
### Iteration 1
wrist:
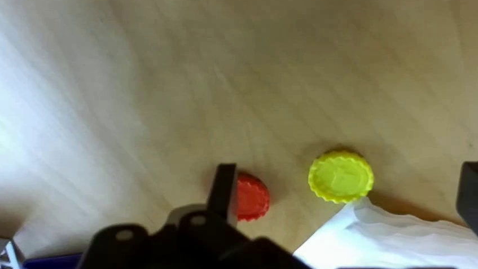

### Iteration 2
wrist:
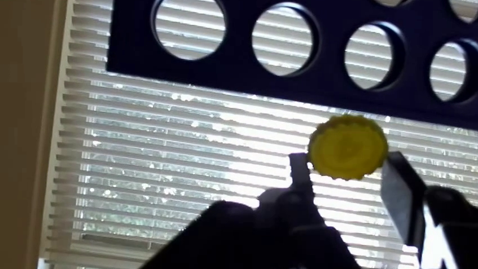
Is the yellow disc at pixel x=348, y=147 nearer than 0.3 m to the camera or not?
yes
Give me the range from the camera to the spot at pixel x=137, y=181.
0.775 m
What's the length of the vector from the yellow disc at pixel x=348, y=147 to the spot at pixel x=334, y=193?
0.649 m
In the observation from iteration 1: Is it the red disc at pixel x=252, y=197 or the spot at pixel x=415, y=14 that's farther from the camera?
the red disc at pixel x=252, y=197
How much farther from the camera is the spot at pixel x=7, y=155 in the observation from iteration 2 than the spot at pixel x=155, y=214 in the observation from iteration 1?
0.495 m
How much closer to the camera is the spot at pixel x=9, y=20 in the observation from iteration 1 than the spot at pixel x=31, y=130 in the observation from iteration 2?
0.554 m
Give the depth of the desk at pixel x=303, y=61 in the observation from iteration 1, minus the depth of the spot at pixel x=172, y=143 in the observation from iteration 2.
-0.591 m
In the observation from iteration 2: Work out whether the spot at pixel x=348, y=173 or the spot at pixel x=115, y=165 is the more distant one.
the spot at pixel x=115, y=165
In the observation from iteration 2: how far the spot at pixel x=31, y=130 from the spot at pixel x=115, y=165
0.150 m
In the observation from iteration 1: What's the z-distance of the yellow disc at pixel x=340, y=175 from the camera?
0.204 m
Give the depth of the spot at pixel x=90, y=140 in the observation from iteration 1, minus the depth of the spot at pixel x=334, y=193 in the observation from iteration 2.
-0.557 m
